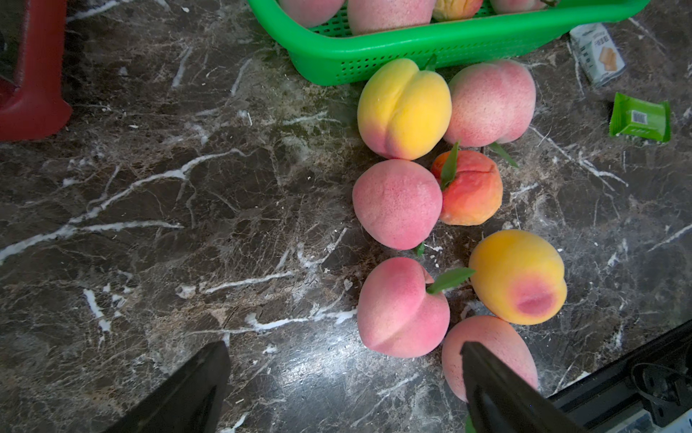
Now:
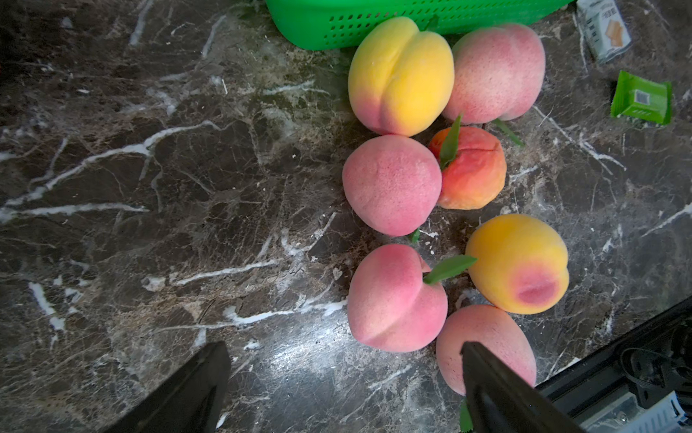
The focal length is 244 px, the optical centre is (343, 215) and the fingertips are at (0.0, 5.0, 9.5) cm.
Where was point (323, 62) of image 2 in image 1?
[335, 95]
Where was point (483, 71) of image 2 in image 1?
[478, 102]
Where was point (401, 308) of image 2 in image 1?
[406, 315]
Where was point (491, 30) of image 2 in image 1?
[484, 66]
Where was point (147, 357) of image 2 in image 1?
[178, 358]
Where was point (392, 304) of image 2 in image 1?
[397, 311]
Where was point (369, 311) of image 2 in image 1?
[377, 318]
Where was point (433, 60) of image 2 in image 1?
[431, 96]
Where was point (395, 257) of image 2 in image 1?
[400, 268]
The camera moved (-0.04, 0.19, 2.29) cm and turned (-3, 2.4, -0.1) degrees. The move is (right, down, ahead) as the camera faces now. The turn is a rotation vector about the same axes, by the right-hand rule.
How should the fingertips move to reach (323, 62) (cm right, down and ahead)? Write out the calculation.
Same point in image 1: (335, 95)
Lens distortion: small
Corrected for the turn = (335, 95) rotated by (3, -2.4, 0.1) degrees = (325, 78)
Parallax in y = 78 - 62 = 16 px
Pixels from centre = 78 - 215 = -137 px
Depth = (focal length * move down - pixels from centre * move ahead) / parallax = (244 * 0.19 - (-137) * 2.29) / 16 = (46.36 - (-313.73)) / 16 = 360.09 / 16 = 22.5 cm
Right of the camera ~ -1.9 cm
Down from the camera ~ -13.2 cm
From the fingertips = (right, down, depth) - fingertips = (-1.9, -13.2, 22.5) - (0.0, 5.0, 9.5) = (-1.9, -18.2, 13.0) cm
If I closed now, would that point be between the fingertips? no
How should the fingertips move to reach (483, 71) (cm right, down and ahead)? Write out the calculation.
Same point in image 1: (478, 102)
Lens distortion: small
Corrected for the turn = (478, 102) rotated by (3, -2.4, 0.1) degrees = (468, 89)
Parallax in y = 89 - 71 = 18 px
Pixels from centre = 89 - 215 = -126 px
Depth = (focal length * move down - pixels from centre * move ahead) / parallax = (244 * 0.19 - (-126) * 2.29) / 18 = (46.36 - (-288.54)) / 18 = 334.9 / 18 = 18.6 cm
Right of the camera ~ 10.8 cm
Down from the camera ~ -10.3 cm
From the fingertips = (right, down, depth) - fingertips = (10.8, -10.3, 18.6) - (0.0, 5.0, 9.5) = (10.8, -15.3, 9.1) cm
If I closed now, would that point be between the fingertips? no
